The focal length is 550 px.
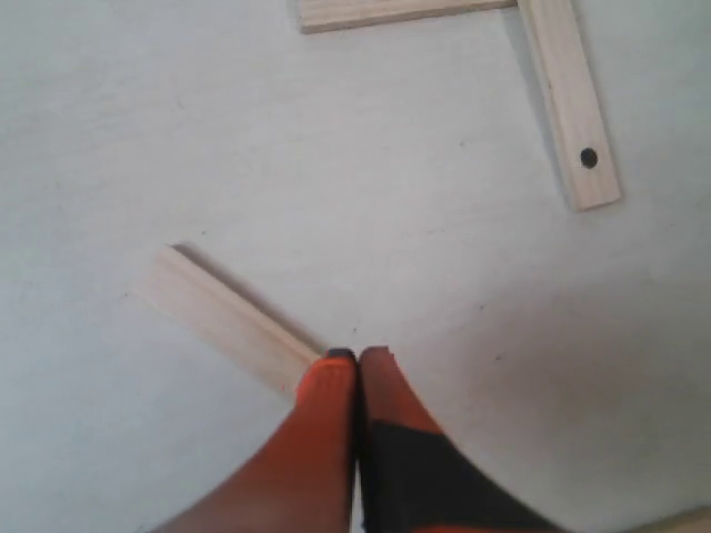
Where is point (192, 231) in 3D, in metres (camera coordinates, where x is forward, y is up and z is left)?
(0.183, 0.004, 0.054)

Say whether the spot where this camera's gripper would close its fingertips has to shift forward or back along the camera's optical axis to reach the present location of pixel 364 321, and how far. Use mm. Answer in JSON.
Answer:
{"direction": "forward", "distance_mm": 69}

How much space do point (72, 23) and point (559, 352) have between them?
20.5cm

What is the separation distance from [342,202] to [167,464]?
0.333 ft

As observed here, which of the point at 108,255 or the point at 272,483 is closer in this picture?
the point at 272,483

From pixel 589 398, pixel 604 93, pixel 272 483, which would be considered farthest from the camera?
pixel 604 93

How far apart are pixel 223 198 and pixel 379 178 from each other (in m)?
0.06

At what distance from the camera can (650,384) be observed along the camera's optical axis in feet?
0.67

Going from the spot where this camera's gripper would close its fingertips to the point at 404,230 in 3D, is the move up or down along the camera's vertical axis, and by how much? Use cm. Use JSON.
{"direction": "up", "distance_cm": 3.6}

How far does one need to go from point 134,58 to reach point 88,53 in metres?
0.01

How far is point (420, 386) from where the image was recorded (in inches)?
7.45

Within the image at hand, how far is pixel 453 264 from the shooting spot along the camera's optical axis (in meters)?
0.20

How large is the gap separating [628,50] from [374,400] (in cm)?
20.1

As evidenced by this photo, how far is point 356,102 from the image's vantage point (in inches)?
7.90

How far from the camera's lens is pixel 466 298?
197 millimetres

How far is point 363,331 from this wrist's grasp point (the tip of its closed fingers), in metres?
0.07

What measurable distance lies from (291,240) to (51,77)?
3.74 inches

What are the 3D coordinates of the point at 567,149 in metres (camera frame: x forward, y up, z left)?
(0.203, 0.034, -0.079)

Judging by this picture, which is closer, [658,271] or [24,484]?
[24,484]

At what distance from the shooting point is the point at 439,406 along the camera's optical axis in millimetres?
189

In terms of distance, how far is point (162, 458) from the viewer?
0.17m

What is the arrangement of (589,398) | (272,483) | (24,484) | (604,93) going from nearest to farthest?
(272,483) → (24,484) → (589,398) → (604,93)

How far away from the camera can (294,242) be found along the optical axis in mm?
189

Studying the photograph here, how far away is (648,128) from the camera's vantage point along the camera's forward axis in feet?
0.73

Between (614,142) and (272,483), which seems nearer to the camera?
(272,483)

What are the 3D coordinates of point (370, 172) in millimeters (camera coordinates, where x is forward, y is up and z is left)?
(198, 25, -6)

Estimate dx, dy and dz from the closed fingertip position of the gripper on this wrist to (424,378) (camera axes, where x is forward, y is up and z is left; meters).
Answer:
(0.070, -0.015, -0.023)
